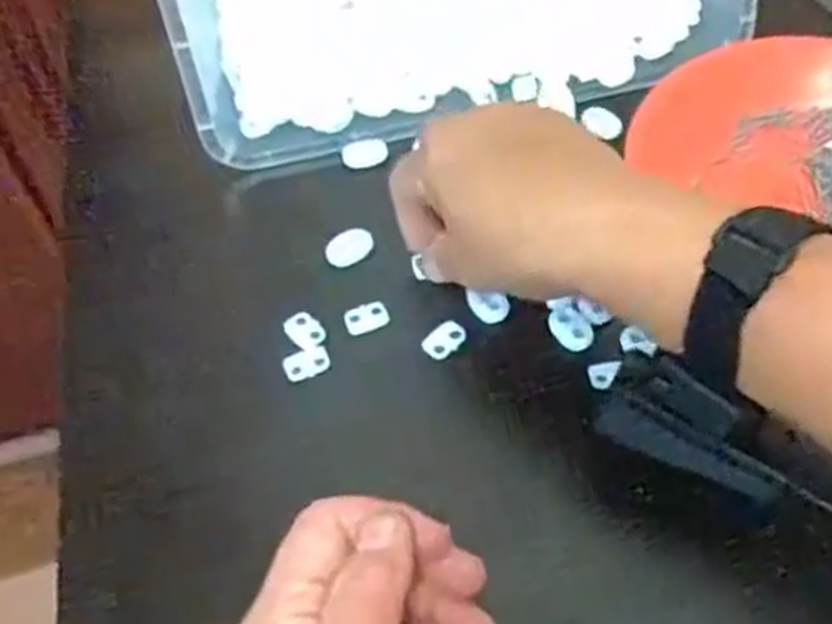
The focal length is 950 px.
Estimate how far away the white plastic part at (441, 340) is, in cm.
41.6
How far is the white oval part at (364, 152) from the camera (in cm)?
48.5
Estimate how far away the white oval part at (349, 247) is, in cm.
44.6
